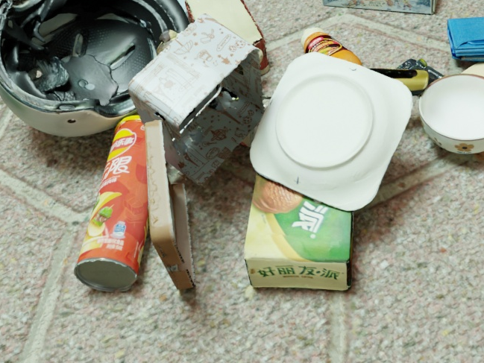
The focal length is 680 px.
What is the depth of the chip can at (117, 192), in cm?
82.5
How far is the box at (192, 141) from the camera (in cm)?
75.9
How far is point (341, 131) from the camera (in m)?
0.750
